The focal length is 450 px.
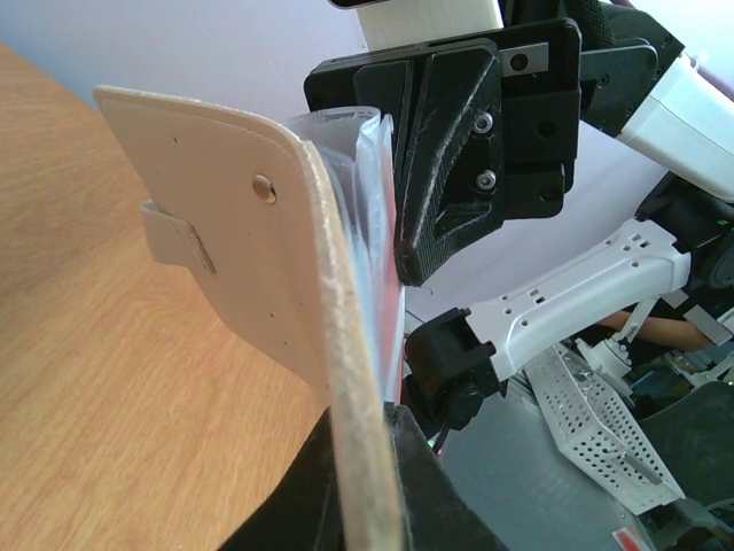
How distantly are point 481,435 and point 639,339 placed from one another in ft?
2.933

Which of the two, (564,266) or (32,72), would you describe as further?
(32,72)

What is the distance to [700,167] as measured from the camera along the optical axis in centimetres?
31.4

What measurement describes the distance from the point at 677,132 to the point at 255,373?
381mm

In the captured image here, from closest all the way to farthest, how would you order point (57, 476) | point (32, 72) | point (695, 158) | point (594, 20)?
point (594, 20) < point (57, 476) < point (695, 158) < point (32, 72)

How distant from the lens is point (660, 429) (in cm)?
184.9

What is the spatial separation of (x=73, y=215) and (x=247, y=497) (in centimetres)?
30.6

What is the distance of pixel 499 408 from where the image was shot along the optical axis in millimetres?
710

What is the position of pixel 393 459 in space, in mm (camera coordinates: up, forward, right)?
(-28, 68, 5)

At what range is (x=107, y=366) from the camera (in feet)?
1.074

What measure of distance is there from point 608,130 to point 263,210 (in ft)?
0.781

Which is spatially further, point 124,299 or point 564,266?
point 564,266

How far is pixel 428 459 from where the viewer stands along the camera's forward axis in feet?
0.230

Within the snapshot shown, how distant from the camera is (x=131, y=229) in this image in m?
0.463

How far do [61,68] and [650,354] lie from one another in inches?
59.01

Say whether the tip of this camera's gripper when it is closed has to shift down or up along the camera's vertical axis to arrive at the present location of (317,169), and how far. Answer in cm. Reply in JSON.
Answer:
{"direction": "up", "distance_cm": 5.5}

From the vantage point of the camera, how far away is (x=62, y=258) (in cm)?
37.5

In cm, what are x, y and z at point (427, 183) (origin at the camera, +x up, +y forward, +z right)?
(2.4, 12.1, 1.7)

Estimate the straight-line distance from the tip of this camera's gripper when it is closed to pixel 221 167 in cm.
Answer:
7.1

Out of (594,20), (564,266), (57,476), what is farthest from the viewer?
(564,266)

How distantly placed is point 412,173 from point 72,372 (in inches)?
11.74

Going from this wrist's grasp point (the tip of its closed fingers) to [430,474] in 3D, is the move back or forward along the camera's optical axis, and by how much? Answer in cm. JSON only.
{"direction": "back", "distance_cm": 3.0}

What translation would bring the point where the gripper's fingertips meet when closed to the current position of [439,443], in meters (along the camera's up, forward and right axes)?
(-0.159, 0.408, 0.085)

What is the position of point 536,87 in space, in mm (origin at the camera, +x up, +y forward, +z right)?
(66, 159, 62)

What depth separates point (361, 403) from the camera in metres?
0.072

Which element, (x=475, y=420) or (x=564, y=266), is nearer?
(x=564, y=266)

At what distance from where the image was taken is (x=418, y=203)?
0.119 m
